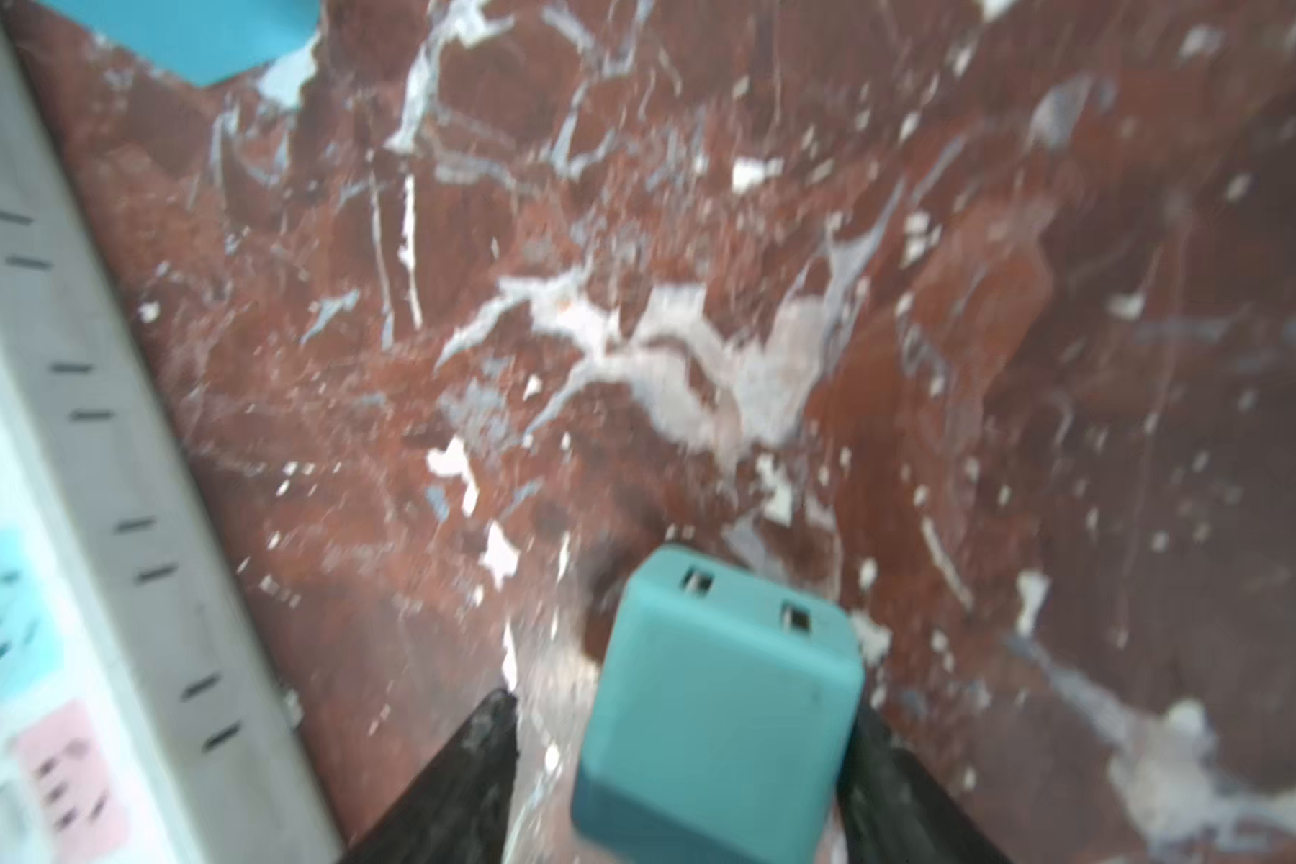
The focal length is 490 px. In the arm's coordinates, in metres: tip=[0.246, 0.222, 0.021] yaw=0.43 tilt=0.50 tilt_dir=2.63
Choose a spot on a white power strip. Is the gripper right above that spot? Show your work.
White power strip: pixel (149, 763)
Where the gripper would land: (660, 713)
Error right in the picture ≈ -0.116 m
Error up in the picture ≈ -0.020 m
Picture right, in the arm's axes = (cos(yaw), sin(yaw)) = (cos(0.43), sin(0.43)) = (0.909, 0.417)
Picture up, in the arm's axes = (-sin(yaw), cos(yaw)) = (-0.417, 0.909)
Move = error right × picture right + error up × picture up = -0.116 × (0.909, 0.417) + (-0.020) × (-0.417, 0.909) = (-0.097, -0.067) m
New position = tip + move = (0.246, 0.222) + (-0.097, -0.067) = (0.149, 0.155) m
Length of the move = √((-0.097)² + (-0.067)²) = 0.118 m
Lined up (within 0.02 m)? 0.118 ≥ 0.02, so no
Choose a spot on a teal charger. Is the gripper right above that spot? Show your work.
Teal charger: pixel (730, 685)
Where the gripper would land: (660, 713)
Error right in the picture ≈ 0.016 m
Error up in the picture ≈ 0.015 m
Picture right, in the arm's axes = (cos(yaw), sin(yaw)) = (cos(0.43), sin(0.43)) = (0.909, 0.417)
Picture up, in the arm's axes = (-sin(yaw), cos(yaw)) = (-0.417, 0.909)
Move = error right × picture right + error up × picture up = 0.016 × (0.909, 0.417) + 0.015 × (-0.417, 0.909) = (0.008, 0.020) m
New position = tip + move = (0.246, 0.222) + (0.008, 0.020) = (0.254, 0.242) m
Length of the move = √(0.008² + 0.020²) = 0.022 m
Lined up (within 0.02 m)? 0.022 ≥ 0.02, so no
